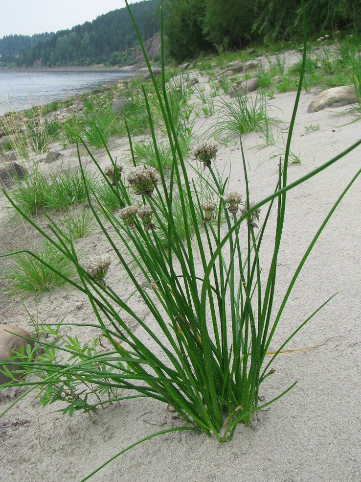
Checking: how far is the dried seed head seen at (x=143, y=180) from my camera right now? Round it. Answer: Roughly 65 cm.
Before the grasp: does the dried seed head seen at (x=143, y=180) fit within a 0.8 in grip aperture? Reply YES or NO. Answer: NO.
